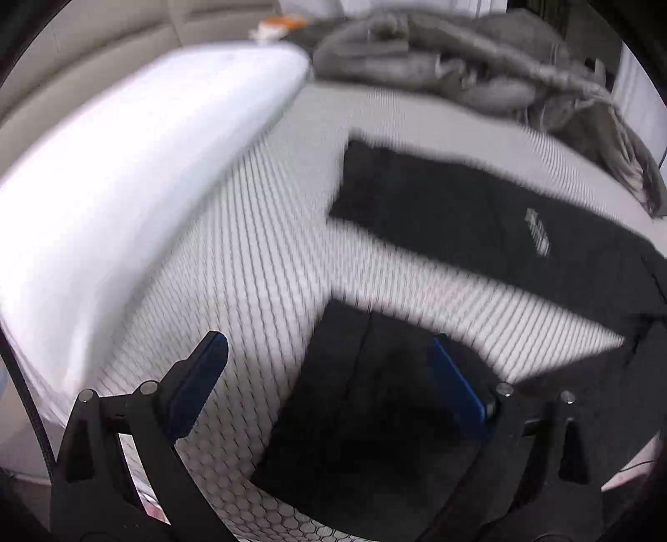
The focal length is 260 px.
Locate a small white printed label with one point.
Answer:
(538, 238)

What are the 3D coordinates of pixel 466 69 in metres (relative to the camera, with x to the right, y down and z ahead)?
(0.309, -0.440, 0.391)

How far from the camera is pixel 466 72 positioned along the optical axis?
0.40 metres

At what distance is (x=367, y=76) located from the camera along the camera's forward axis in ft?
1.58

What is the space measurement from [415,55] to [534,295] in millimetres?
536

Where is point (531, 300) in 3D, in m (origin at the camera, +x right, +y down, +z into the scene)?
(0.212, 0.037, 0.207)

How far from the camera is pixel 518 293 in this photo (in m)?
0.21

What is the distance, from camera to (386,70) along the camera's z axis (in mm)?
458

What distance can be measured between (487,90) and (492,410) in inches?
26.28

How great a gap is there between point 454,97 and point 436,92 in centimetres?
4.8

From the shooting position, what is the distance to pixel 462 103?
475mm

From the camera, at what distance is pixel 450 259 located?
239 mm

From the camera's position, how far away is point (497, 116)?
467 mm

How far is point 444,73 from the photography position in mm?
423
